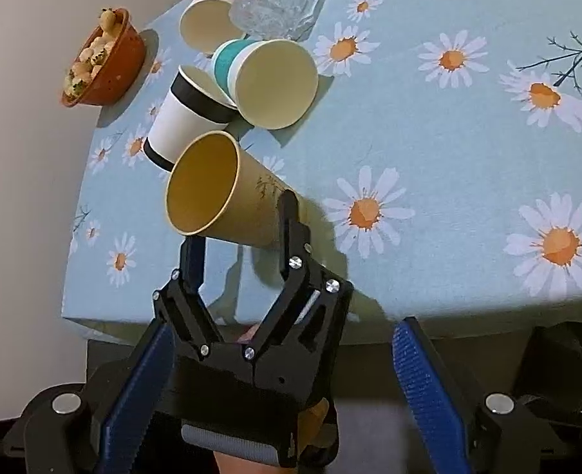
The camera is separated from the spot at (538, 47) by 21.5 centimetres.
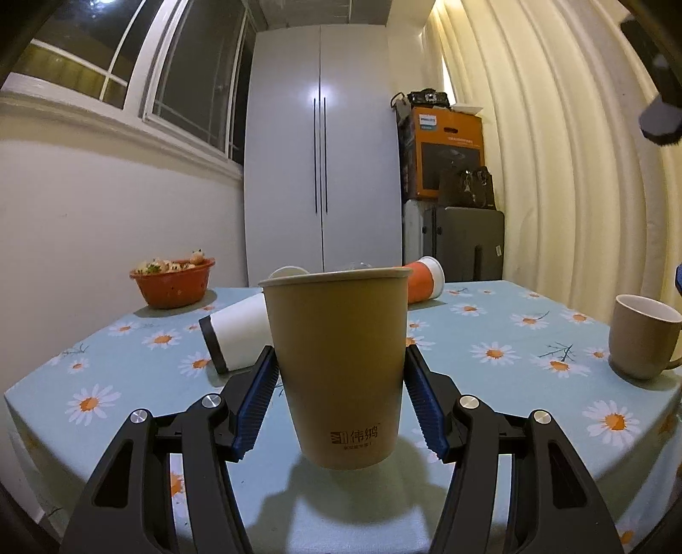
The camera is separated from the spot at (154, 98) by 62.1 centimetres.
